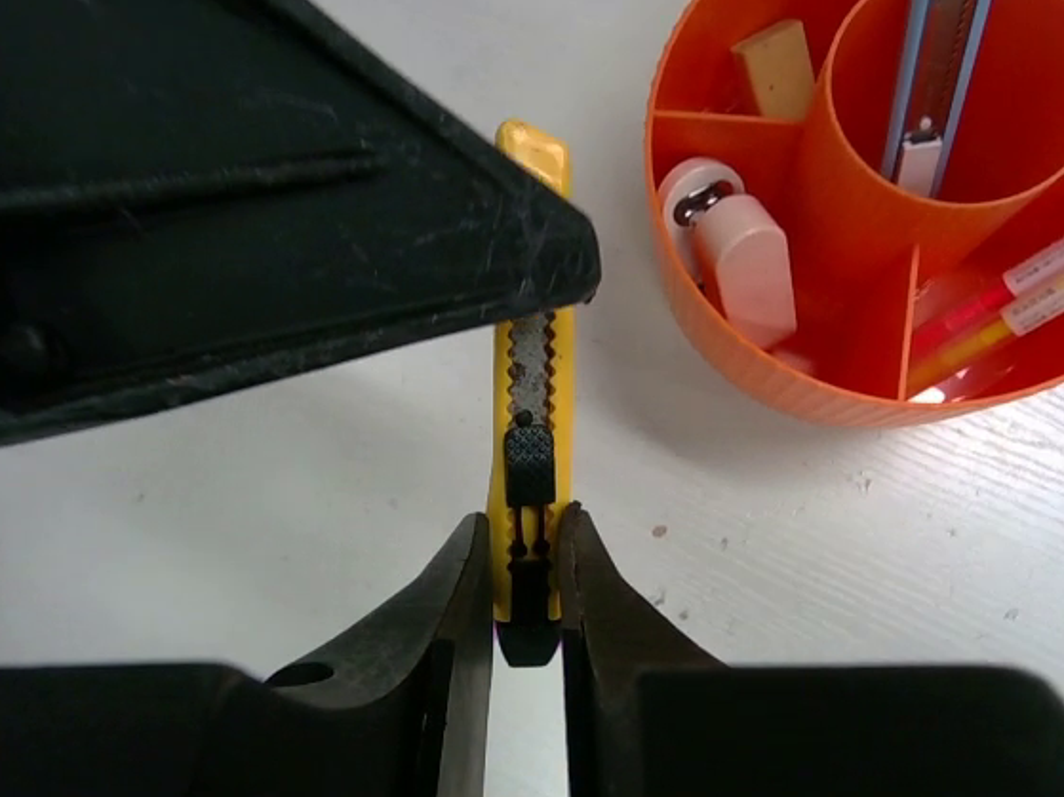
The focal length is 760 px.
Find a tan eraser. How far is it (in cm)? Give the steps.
Pixel: (775, 56)
Opposite edges: (753, 87), (809, 63)
Apparent size = √((809 − 753)² + (87 − 63)²) = 61 px
Actual size ≈ 2.0 cm
Depth = focal length × actual size / apparent size = 760 × 2.0 / 61 = 24.9 cm
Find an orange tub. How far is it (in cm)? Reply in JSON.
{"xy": [1034, 174], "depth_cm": 18.3}
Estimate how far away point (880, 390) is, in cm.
20.3
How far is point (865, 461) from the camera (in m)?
0.28
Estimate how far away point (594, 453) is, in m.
0.29
